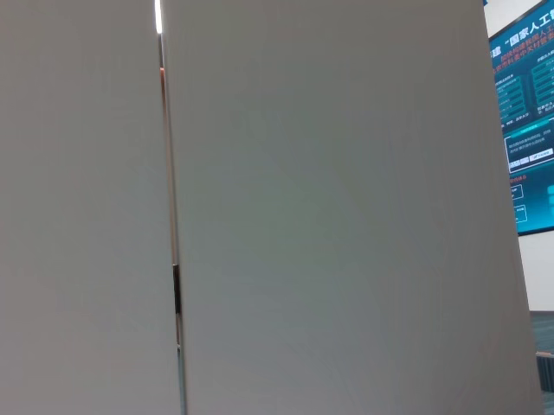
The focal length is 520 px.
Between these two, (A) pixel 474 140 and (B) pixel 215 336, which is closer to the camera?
(B) pixel 215 336

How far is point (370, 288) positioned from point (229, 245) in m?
0.157

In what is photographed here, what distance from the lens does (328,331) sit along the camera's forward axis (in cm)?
49.7

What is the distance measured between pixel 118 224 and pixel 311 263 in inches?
7.11

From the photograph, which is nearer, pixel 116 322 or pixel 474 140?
pixel 116 322

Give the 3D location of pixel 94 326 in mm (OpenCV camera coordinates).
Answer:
(-144, 90, 405)

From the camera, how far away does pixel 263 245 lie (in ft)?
1.565

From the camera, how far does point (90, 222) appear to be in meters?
0.413

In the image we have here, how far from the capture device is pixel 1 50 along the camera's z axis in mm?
402

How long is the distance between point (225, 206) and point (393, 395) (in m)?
0.253

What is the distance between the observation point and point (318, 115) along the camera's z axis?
1.714ft

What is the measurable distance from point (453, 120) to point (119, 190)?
15.34 inches

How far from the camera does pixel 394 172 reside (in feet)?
1.839

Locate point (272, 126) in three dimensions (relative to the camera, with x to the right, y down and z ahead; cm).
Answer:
(-1.0, -7.8, 49.6)

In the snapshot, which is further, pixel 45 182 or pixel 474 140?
pixel 474 140

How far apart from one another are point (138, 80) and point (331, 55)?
0.203 meters

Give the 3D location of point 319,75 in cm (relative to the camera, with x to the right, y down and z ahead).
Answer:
(3.7, -13.4, 52.9)

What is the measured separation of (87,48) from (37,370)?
253 millimetres

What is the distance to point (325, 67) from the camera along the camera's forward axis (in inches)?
21.01

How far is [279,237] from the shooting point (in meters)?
0.486

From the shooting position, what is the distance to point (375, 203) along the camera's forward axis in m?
0.543
